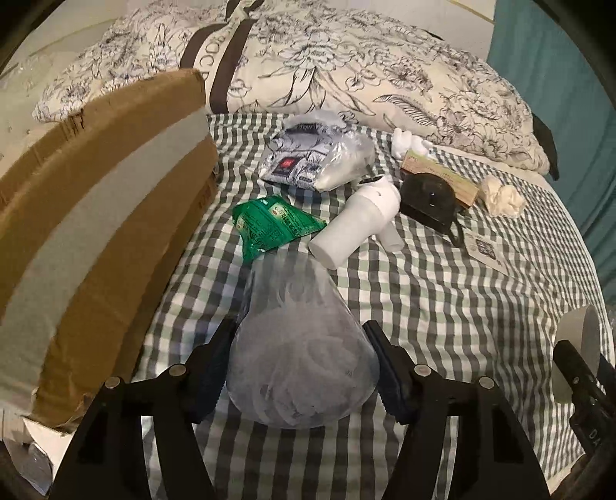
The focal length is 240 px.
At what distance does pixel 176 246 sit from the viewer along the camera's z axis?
17.9cm

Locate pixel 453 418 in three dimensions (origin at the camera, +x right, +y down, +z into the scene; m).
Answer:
(0.121, 0.122, 0.127)

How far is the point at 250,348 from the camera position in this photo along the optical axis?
0.290 ft

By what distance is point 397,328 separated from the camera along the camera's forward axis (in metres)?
0.173

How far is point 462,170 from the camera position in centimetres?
32.8

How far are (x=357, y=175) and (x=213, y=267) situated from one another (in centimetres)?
15.2

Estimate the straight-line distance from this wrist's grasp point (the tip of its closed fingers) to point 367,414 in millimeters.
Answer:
84

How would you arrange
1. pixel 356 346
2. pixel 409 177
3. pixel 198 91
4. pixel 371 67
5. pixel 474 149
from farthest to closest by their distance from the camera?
pixel 474 149 > pixel 371 67 > pixel 409 177 > pixel 198 91 > pixel 356 346

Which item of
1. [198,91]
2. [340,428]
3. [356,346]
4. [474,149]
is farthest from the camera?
[474,149]

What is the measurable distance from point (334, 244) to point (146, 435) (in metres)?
0.211

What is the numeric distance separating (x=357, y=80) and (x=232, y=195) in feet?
1.032

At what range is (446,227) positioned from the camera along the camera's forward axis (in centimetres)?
22.9

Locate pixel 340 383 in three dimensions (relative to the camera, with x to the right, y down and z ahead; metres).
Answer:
(0.016, 0.046, 0.082)

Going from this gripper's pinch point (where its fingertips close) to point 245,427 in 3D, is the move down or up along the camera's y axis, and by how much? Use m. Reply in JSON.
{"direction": "down", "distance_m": 0.074}

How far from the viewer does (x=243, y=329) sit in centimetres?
9.5

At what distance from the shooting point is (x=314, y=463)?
4.44 inches

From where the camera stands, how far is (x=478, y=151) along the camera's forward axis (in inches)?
14.64

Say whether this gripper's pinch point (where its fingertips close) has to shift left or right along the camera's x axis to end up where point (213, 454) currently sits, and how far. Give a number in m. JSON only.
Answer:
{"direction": "left", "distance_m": 0.056}

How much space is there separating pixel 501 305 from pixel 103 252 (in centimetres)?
33.4

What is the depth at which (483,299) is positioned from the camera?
0.611ft

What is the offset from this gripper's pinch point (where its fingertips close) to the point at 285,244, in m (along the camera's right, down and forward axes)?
(-0.012, -0.051, 0.065)

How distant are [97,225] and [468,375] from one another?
0.275 meters

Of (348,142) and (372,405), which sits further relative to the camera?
(348,142)

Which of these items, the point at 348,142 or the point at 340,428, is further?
the point at 348,142

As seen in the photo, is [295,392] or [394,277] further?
[394,277]

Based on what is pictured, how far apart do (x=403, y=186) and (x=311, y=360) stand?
23.4 cm

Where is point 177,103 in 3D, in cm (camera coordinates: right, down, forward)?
(-9.2, -12.1, 13.2)
